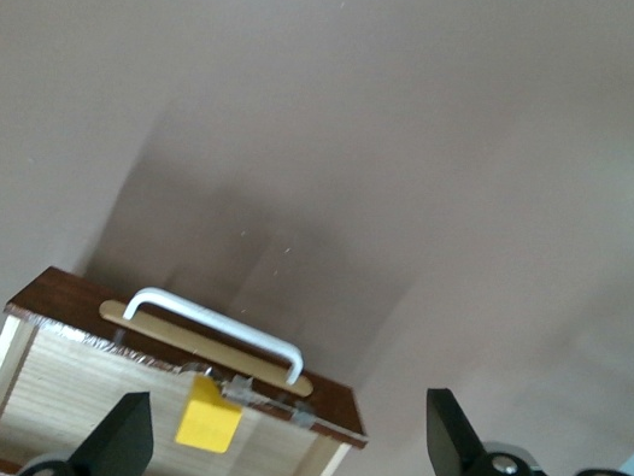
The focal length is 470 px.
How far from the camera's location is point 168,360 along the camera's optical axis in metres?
0.384

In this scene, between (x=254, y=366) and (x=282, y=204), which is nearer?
(x=254, y=366)

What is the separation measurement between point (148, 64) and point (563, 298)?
1.885ft

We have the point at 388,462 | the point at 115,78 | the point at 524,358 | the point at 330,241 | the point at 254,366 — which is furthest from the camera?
the point at 388,462

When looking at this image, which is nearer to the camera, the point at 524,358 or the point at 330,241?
the point at 330,241

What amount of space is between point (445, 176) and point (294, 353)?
265mm

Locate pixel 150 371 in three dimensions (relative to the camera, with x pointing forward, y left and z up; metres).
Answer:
(0.455, 0.162, -0.130)

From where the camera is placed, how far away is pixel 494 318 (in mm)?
613

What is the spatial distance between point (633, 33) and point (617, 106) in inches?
3.04

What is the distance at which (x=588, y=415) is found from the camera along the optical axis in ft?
2.265

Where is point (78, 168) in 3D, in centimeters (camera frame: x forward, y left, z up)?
(49.8, 25.5, 7.5)

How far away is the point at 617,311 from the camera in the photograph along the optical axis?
0.626 meters

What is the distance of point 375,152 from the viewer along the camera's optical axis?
1.699 feet

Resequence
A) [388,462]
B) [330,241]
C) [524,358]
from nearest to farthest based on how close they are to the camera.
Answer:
[330,241]
[524,358]
[388,462]

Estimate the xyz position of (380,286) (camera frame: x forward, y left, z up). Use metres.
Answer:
(0.581, -0.079, -0.060)

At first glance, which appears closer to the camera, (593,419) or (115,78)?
(115,78)

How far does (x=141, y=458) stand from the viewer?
0.466ft

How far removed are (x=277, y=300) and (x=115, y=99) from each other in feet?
0.948

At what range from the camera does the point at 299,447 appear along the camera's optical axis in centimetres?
50.3

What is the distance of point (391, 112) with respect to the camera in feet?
1.651

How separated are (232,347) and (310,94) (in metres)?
0.270

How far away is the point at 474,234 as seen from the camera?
0.565 m

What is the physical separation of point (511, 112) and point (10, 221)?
0.567m
